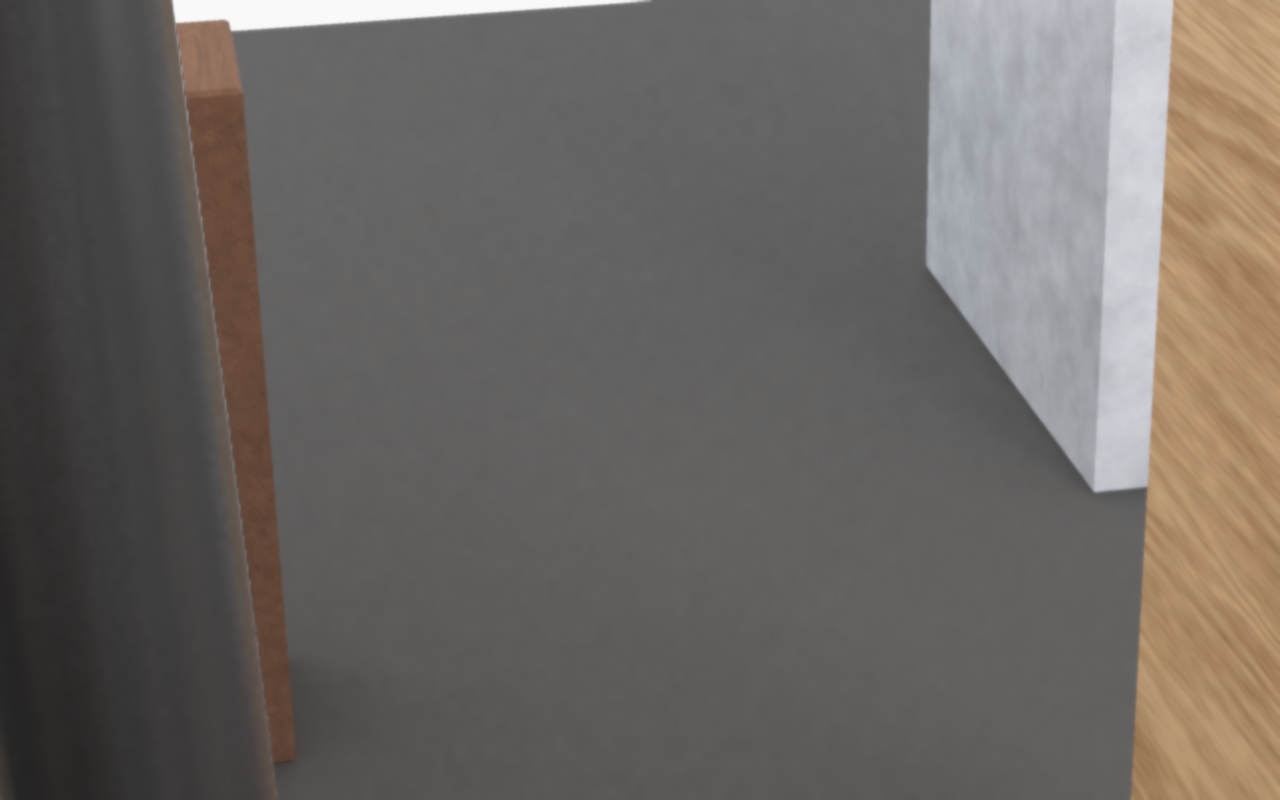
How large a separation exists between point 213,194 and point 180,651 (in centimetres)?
189.5

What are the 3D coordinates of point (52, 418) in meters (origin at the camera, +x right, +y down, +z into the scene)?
(-0.094, 0.003, 0.473)

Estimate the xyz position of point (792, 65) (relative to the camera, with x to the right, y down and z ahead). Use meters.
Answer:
(0.225, -0.493, 4.370)

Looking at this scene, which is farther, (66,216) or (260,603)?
(260,603)

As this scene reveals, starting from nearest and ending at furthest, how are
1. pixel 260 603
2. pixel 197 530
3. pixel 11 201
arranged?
pixel 11 201, pixel 197 530, pixel 260 603

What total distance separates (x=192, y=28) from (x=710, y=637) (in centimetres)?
74.8

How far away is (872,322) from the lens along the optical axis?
346.2 cm

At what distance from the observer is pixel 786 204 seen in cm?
383.1

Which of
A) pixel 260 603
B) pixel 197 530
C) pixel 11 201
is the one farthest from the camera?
pixel 260 603

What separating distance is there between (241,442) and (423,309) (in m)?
1.093

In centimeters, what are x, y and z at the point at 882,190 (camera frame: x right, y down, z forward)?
(31.6, -27.3, 387.2)

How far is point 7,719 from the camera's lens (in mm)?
500

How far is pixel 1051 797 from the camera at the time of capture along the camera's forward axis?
2.500 m

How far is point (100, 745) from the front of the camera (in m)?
0.495

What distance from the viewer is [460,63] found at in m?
4.415

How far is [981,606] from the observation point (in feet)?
9.234

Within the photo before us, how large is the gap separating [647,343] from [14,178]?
9.721ft

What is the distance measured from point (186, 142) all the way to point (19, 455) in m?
0.057

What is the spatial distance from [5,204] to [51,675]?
0.082 m

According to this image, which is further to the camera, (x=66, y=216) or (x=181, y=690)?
(x=181, y=690)

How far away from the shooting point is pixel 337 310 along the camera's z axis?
11.590 feet

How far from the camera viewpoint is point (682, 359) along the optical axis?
11.070ft
